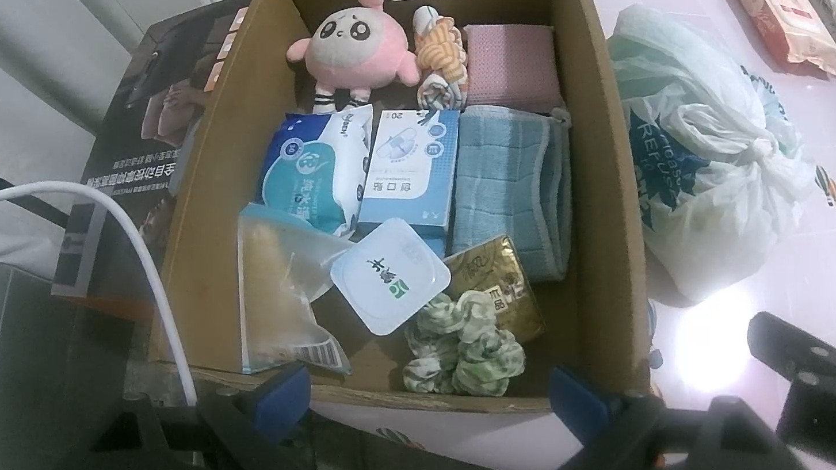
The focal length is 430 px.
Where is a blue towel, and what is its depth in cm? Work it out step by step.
Pixel: (513, 189)
Opposite edges: (456, 189), (571, 197)
Span in the image = sqrt((571 - 456)^2 + (197 - 189)^2) = 115 px
Physical span: about 9.0 cm
Distance from the camera = focal length * physical span / span in the image = 430 * 9.0 / 115 = 33.7 cm
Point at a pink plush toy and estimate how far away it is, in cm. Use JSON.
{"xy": [357, 52], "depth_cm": 34.4}
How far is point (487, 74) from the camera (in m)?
0.353
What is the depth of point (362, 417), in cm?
34.8
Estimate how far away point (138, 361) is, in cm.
87.8
